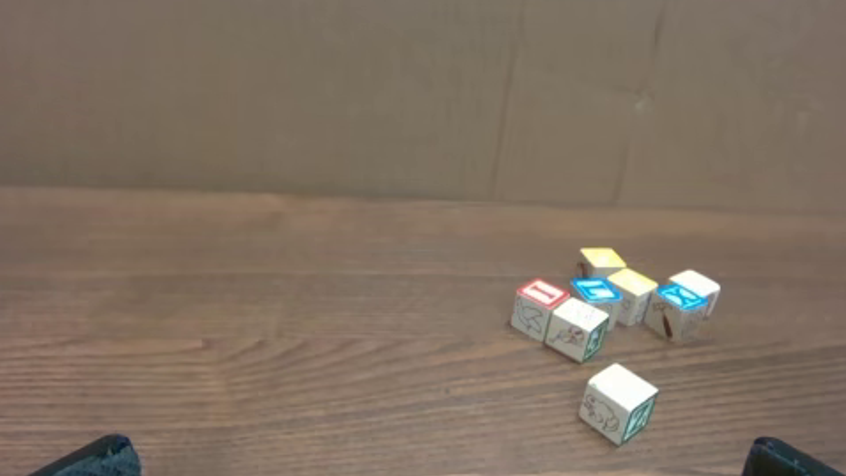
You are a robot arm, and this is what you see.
<question>Can I get the width of the whitish block at [618, 402]?
(A) 2.4 cm
(B) 0.8 cm
(C) 4.2 cm
(D) 1.4 cm</question>
<answer>(C)</answer>
